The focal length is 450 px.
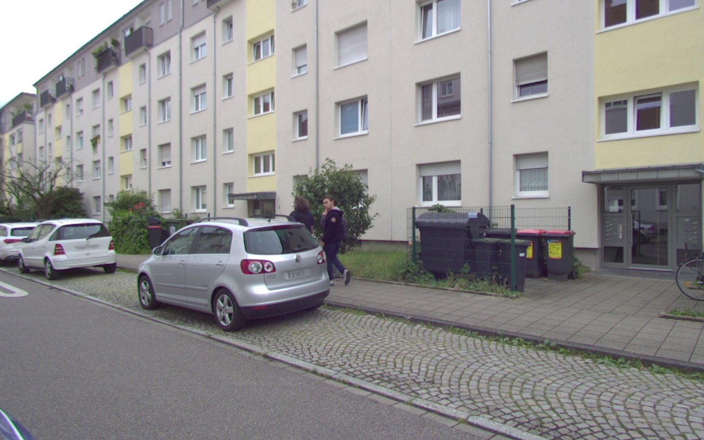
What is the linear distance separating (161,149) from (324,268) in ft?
82.4

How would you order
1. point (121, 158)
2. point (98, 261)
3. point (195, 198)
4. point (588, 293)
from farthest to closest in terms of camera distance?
point (121, 158) → point (195, 198) → point (98, 261) → point (588, 293)

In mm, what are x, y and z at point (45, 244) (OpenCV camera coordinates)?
(-8308, 633, 12588)

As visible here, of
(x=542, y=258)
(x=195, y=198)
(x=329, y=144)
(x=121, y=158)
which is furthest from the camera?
(x=121, y=158)

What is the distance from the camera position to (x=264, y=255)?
6.32 meters

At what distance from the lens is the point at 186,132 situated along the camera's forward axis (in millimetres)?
26159

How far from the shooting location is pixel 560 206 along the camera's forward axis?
38.8 feet

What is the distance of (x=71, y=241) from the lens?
12516mm

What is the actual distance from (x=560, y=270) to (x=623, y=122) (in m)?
6.85

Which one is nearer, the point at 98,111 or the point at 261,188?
the point at 261,188

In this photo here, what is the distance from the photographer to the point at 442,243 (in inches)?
349

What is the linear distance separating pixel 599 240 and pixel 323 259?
791 centimetres

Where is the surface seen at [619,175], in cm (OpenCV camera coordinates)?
(613, -99, 996)

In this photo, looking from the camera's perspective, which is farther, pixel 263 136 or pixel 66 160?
pixel 66 160

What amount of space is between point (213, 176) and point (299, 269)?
19.0m

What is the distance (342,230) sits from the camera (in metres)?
9.00

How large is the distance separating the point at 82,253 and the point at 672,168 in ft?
48.5

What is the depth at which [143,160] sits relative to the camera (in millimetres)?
30755

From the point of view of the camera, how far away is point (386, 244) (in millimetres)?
16236

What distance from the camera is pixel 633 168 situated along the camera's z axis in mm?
9702

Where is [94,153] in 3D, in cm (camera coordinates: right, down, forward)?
(-2035, -514, 3638)

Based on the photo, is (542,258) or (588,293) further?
(542,258)

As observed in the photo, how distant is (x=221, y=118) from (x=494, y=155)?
50.7 ft
